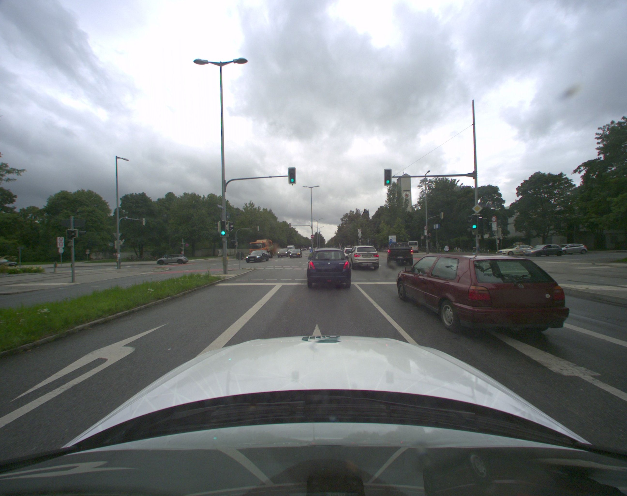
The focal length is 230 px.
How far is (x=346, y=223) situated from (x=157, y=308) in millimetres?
73882

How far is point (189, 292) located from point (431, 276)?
7.68m

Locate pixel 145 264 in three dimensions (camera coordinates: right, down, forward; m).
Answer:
(-27.19, 2.81, 37.06)

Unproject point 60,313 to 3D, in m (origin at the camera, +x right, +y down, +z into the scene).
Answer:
(-4.95, 1.26, 4.51)

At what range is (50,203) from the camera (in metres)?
52.3

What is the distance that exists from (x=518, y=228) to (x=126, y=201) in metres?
76.4

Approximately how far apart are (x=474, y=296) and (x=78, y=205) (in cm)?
7771

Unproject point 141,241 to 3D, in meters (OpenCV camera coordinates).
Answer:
(-36.26, -1.12, 48.19)

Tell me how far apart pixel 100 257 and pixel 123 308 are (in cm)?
6473

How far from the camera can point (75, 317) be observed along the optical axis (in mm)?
4473

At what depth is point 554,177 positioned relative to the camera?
122ft

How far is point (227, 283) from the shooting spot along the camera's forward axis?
10209 millimetres

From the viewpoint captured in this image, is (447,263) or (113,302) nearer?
(447,263)

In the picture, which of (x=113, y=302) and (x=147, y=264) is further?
(x=147, y=264)

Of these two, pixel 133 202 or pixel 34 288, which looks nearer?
pixel 34 288

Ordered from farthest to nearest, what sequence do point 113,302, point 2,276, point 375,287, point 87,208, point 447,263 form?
point 87,208, point 2,276, point 375,287, point 113,302, point 447,263

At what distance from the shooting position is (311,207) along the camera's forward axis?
42947 mm

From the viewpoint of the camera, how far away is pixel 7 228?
52529 millimetres

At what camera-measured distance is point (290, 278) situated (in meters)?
11.8

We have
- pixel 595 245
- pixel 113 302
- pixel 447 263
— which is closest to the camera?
pixel 447 263

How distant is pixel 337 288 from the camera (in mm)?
8498

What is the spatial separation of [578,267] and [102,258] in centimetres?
7511

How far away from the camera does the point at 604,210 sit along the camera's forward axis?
59.7 feet
